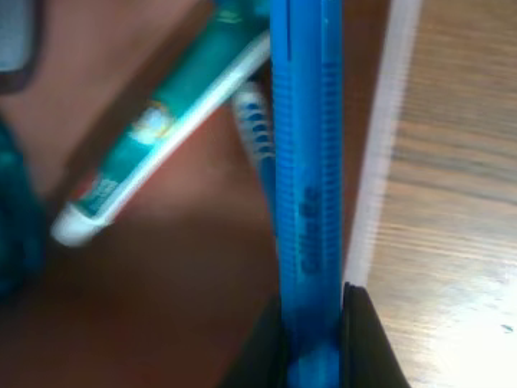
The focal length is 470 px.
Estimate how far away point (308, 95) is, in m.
0.069
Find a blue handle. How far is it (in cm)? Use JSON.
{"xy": [306, 33], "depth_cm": 6.8}
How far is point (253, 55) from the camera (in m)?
0.184
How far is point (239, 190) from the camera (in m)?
0.216
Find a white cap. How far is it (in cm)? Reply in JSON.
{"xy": [73, 230], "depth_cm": 20.9}
